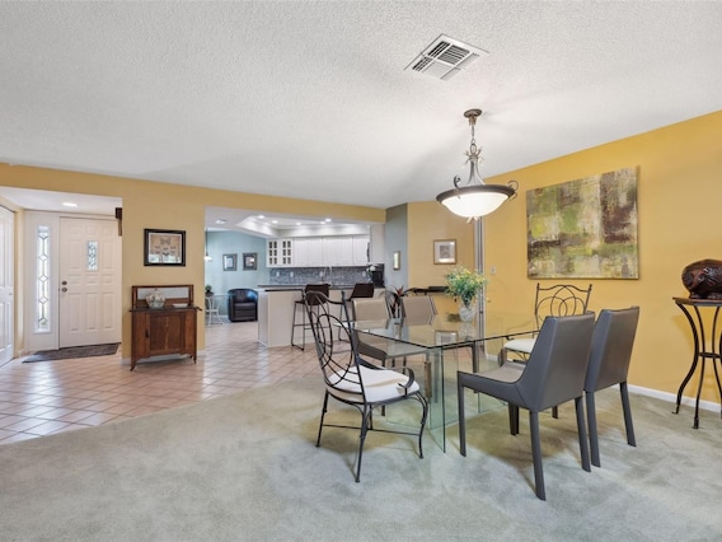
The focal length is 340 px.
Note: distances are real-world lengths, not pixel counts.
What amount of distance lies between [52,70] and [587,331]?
3.52 m

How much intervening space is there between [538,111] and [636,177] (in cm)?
128

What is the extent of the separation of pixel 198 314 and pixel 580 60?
476cm

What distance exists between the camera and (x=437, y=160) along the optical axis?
12.9 ft

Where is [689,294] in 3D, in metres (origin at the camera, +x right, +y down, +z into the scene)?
(2.51, 0.18, 2.78)

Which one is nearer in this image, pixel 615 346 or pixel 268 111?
pixel 615 346

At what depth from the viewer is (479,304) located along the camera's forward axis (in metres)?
4.69

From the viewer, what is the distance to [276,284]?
29.3ft

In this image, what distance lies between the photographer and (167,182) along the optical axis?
14.4 ft

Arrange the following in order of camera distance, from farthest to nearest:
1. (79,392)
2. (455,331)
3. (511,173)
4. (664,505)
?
(511,173) > (79,392) > (455,331) > (664,505)

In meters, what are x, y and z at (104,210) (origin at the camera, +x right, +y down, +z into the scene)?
(-3.98, -0.94, 5.09)

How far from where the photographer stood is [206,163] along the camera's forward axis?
3.77 m

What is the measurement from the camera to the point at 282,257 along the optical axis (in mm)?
8744

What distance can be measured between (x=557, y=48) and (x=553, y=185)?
2.15m

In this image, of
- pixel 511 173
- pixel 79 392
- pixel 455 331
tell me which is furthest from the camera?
pixel 511 173

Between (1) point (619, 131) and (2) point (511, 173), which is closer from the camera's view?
(1) point (619, 131)

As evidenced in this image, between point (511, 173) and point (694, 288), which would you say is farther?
point (511, 173)

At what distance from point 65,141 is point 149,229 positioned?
143 cm

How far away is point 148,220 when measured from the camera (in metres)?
4.30

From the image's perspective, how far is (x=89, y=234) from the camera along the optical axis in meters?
5.30

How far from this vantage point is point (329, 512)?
1585mm

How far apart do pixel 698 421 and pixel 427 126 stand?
3.02m

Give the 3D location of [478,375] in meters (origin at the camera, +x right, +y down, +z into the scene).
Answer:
(0.71, 0.64, 2.12)
